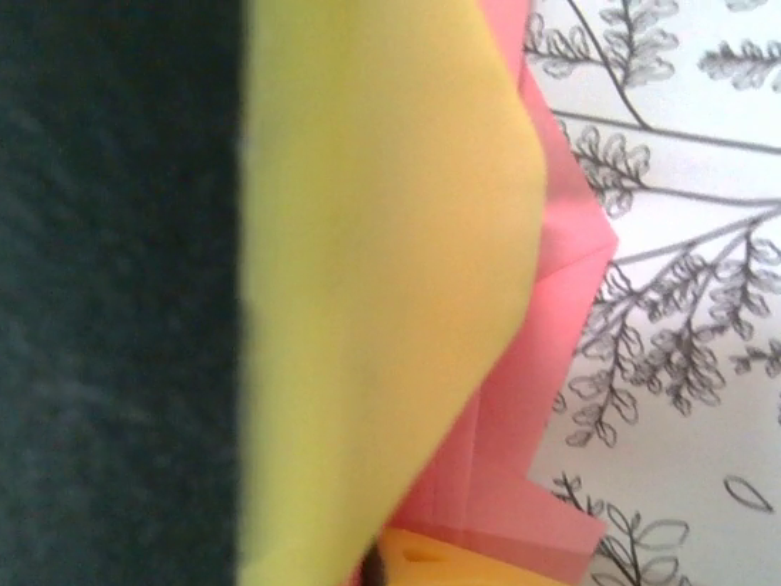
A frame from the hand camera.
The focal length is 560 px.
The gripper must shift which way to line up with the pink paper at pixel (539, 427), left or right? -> right
